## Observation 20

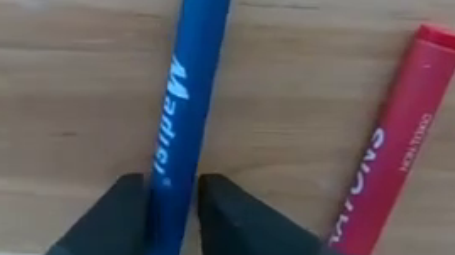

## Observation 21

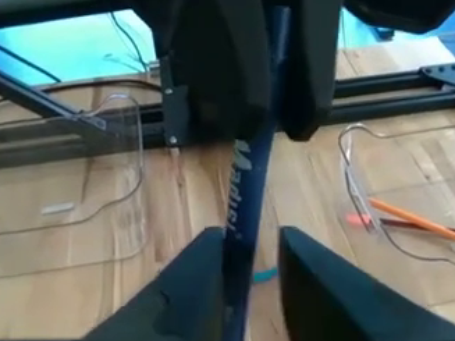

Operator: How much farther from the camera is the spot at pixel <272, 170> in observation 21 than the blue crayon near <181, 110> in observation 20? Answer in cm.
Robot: 47.6 centimetres
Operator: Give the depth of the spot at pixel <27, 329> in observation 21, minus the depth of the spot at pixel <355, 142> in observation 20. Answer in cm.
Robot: 32.5 centimetres
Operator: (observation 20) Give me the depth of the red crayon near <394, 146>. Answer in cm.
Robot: 10.5 centimetres
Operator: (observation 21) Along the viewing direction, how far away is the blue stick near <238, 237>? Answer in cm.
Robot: 10.7 centimetres
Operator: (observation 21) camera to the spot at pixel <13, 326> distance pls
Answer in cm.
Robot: 43.8 centimetres
